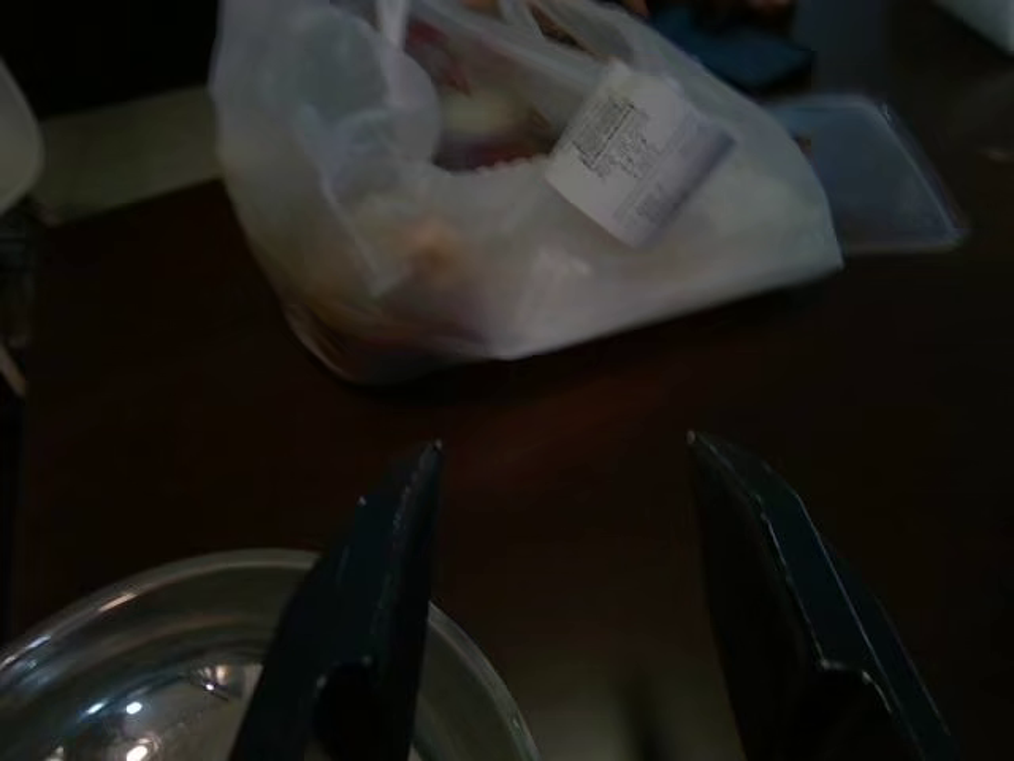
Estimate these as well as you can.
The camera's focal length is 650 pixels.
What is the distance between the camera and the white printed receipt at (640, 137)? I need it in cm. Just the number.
23.7
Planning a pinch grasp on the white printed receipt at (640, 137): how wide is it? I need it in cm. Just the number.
5.6
